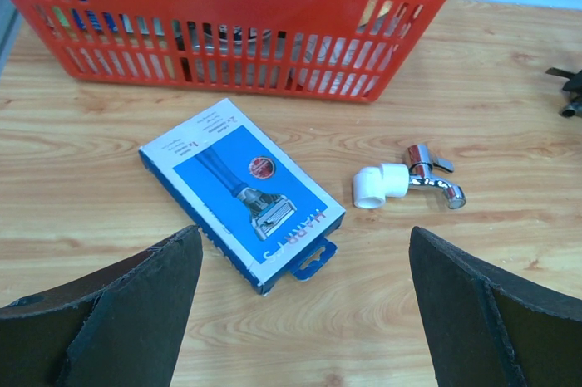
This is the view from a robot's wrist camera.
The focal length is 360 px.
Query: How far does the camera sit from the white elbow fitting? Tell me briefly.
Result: Close to 0.385 metres.
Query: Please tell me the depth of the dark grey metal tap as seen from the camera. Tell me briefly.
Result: It's roughly 0.414 metres from the lens.
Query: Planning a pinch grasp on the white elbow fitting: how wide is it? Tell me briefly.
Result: roughly 0.059 metres
